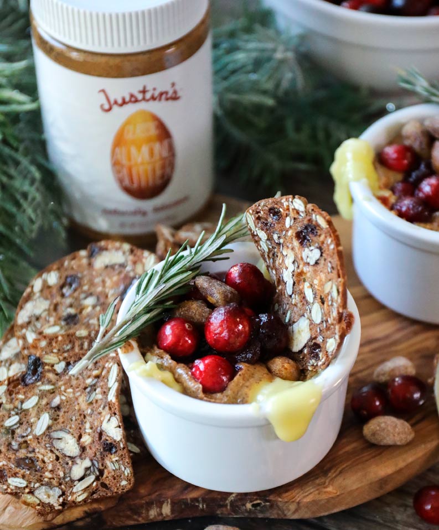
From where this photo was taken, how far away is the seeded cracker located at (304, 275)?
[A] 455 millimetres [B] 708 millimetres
A
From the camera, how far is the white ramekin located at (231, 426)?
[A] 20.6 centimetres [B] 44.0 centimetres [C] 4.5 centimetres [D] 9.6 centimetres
B
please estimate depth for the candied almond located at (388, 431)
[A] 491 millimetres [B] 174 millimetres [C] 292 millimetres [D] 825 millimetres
A
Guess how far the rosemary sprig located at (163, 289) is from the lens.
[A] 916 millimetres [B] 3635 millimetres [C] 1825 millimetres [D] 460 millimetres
D
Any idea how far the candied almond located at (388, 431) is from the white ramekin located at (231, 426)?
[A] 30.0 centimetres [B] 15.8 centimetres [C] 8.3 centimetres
C
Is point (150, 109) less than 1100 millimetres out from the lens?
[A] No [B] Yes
B
